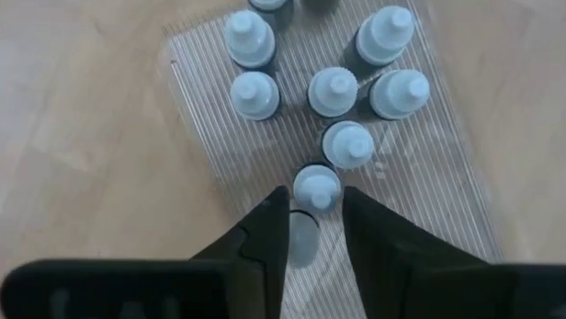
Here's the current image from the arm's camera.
Query: What depth does the camera see the surface at (x=111, y=234) at?
Result: It's 14.8 cm away.
Query: How far apart are the surface at (x=28, y=82) and the surface at (x=315, y=191) in real space, point to point?
Result: About 14.8 cm, straight-line.
Query: Estimate the distance that separates the surface at (x=436, y=164) and the surface at (x=9, y=108).
Result: Just about 20.7 cm.
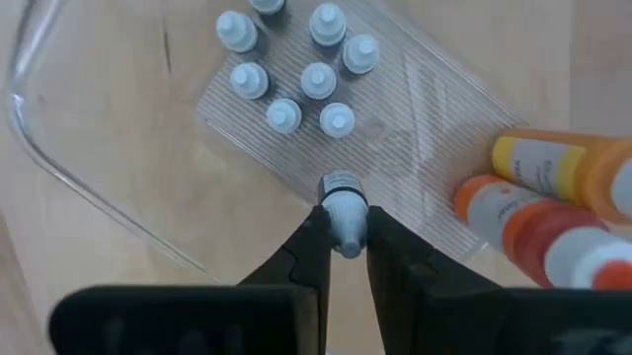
Query: What depth does the camera see the surface at (x=128, y=54) at?
Result: It's 18.9 cm away.
Query: How far apart are the surface at (x=191, y=183) and the surface at (x=509, y=151) in real space, point to point?
Result: About 18.8 cm, straight-line.
Query: Estimate the distance that separates the surface at (x=395, y=44) and the surface at (x=306, y=242).
Result: Just about 14.8 cm.
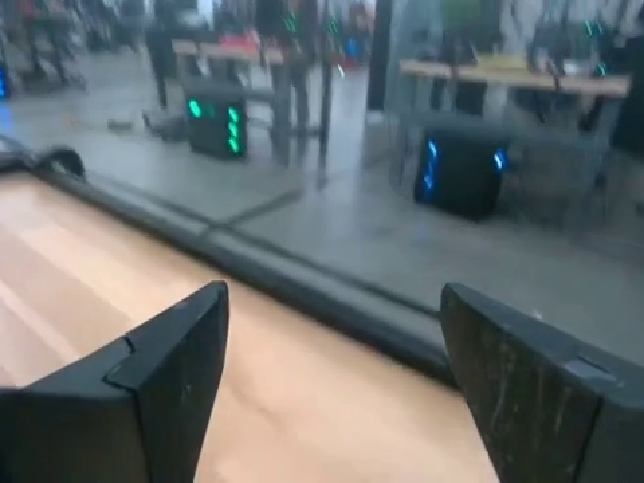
Query: What depth does the camera see the surface at (x=124, y=26) at?
Result: It's 457.4 cm away.
Query: How far apart are the surface at (x=573, y=106) and the surface at (x=124, y=26) in real space, point to point?
Result: About 443.6 cm, straight-line.
Query: Estimate the distance that separates the surface at (x=387, y=184) and the surface at (x=530, y=180).
Result: Just about 100.9 cm.
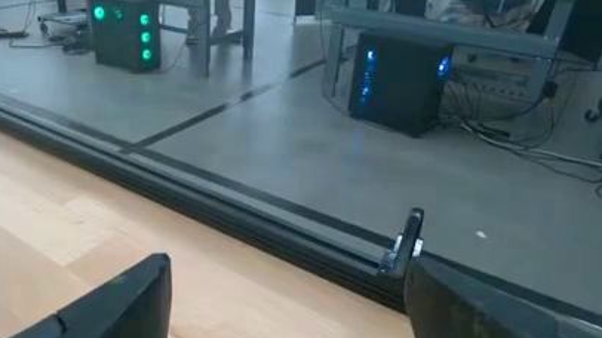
Query: What depth does the camera see the surface at (x=218, y=140) at?
Result: It's 245.0 cm away.
Query: How far apart are the surface at (x=27, y=25) and the surface at (x=297, y=17) in real space, point to point?
Result: About 241.8 cm, straight-line.
Query: Estimate the distance that separates the surface at (x=527, y=166) and the surface at (x=409, y=187).
Result: Just about 71.4 cm.
